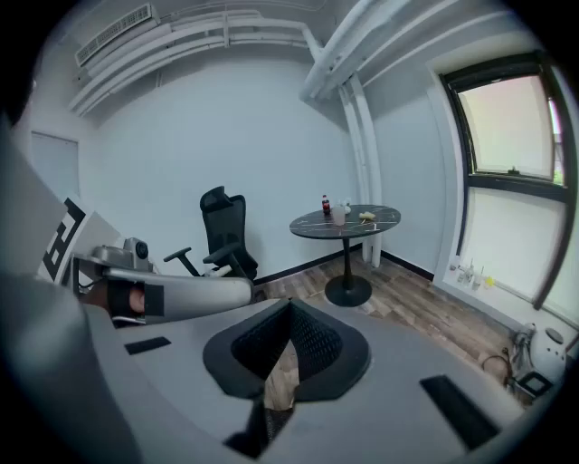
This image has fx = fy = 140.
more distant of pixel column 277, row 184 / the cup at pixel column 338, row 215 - pixel column 277, row 184
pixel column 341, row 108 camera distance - 4.3 ft
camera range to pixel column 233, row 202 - 3.2 ft
